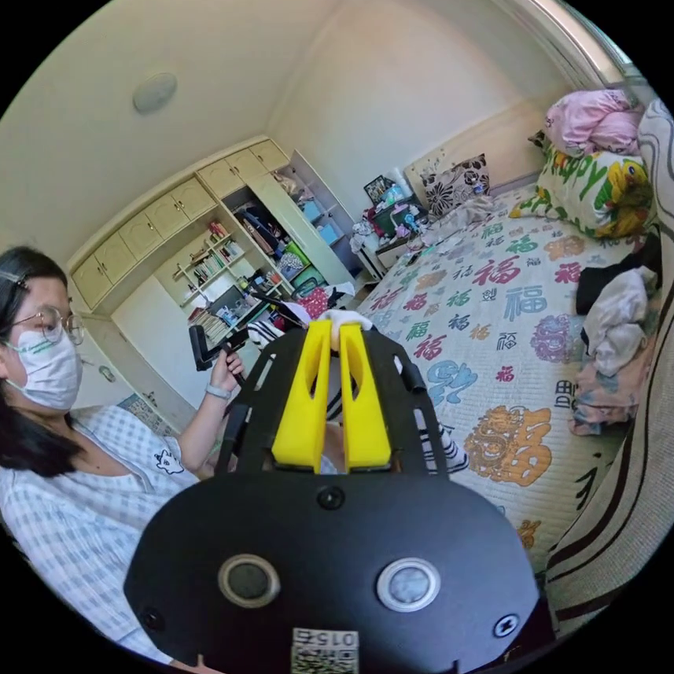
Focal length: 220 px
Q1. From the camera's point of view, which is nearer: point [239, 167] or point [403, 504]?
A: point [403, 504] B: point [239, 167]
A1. A: point [403, 504]

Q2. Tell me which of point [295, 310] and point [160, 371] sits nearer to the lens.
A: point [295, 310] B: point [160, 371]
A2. A: point [295, 310]

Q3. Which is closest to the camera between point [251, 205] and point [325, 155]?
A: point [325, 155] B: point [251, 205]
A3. A: point [325, 155]

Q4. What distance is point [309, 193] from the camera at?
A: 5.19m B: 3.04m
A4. B: 3.04m

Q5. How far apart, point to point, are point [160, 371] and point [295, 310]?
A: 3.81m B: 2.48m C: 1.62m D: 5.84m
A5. B: 2.48m

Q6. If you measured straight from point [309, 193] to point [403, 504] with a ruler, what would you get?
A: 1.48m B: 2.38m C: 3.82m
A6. C: 3.82m

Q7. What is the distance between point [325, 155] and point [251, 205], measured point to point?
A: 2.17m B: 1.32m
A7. B: 1.32m

